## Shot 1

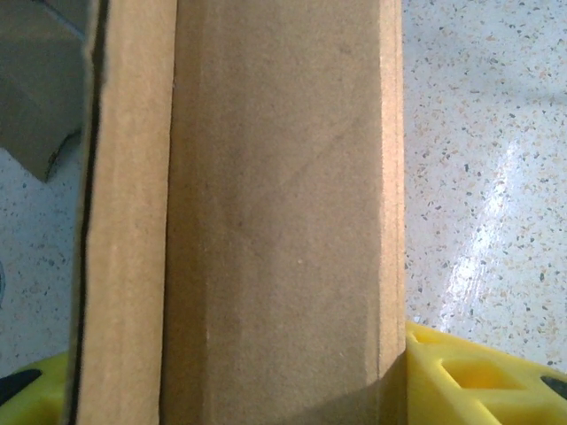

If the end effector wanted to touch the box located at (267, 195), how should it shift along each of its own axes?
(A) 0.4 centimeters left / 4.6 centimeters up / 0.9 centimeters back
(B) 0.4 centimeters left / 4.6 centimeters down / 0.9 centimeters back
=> (A) 0.4 centimeters left / 4.6 centimeters up / 0.9 centimeters back
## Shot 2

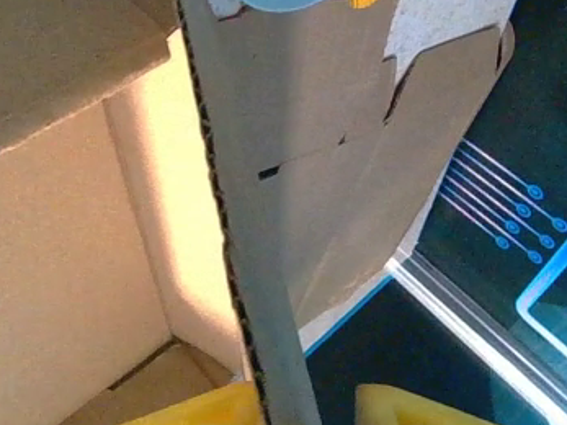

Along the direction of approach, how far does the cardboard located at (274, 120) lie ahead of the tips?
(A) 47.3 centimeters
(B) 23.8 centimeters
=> (B) 23.8 centimeters
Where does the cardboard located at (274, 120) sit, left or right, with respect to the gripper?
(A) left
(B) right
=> (A) left
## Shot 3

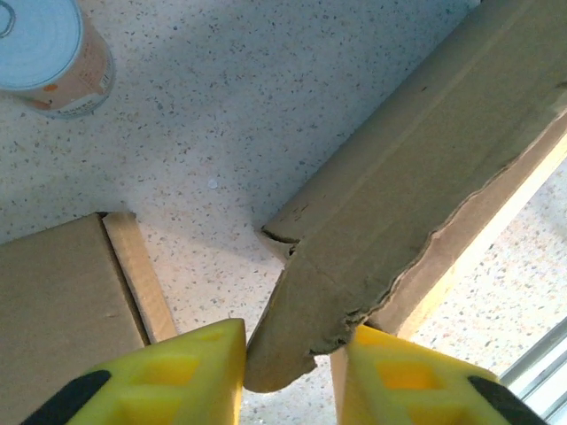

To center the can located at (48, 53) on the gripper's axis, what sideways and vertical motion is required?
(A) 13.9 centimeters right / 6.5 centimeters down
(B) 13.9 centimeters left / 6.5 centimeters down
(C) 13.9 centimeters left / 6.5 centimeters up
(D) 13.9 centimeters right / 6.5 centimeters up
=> (C) 13.9 centimeters left / 6.5 centimeters up
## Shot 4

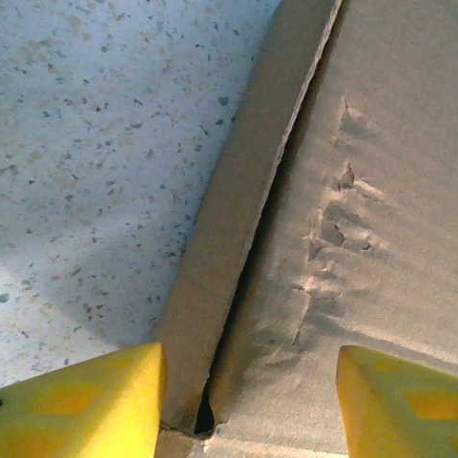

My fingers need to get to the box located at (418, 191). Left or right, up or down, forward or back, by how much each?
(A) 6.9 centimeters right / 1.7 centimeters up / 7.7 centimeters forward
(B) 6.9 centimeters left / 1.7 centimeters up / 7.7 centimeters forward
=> (A) 6.9 centimeters right / 1.7 centimeters up / 7.7 centimeters forward
